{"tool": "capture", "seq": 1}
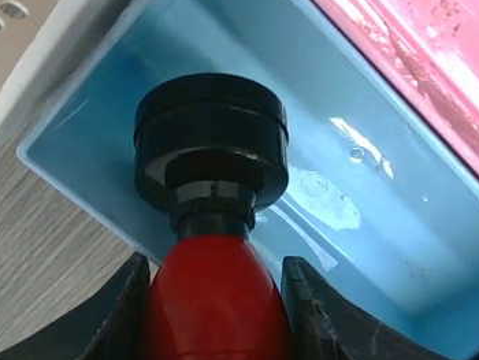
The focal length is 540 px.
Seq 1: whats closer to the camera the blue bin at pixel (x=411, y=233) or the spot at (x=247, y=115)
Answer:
The spot at (x=247, y=115)
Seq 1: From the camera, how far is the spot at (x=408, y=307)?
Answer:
Around 8.8 inches
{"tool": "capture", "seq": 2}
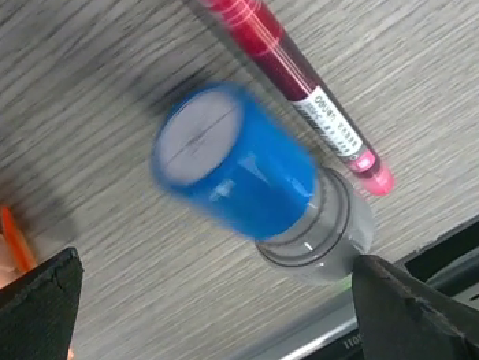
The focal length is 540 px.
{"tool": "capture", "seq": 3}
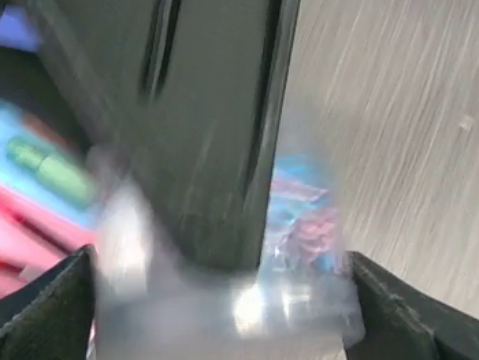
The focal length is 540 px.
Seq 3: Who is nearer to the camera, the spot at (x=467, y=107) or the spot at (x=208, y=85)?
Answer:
The spot at (x=208, y=85)
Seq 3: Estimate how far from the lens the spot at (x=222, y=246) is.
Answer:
Around 3.8 inches
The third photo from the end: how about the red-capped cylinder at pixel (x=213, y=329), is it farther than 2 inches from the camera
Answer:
Yes
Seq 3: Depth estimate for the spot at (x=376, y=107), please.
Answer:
Around 16.3 inches
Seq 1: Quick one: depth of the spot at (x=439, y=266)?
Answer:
Around 8.3 inches
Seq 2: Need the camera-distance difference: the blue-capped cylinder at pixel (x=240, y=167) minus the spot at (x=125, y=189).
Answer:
Around -1.2 inches
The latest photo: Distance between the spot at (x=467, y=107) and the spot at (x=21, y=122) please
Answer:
Around 13.7 inches
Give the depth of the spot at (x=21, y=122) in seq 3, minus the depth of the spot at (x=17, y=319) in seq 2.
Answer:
12.9 inches
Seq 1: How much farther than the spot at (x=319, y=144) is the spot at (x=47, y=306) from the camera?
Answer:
Around 2.4 inches
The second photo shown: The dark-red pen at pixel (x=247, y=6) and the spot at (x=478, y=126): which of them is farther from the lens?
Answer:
The spot at (x=478, y=126)
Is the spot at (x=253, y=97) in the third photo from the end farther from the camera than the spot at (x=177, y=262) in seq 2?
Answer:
No
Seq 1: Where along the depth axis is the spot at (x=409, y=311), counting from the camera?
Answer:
Around 8.8 inches
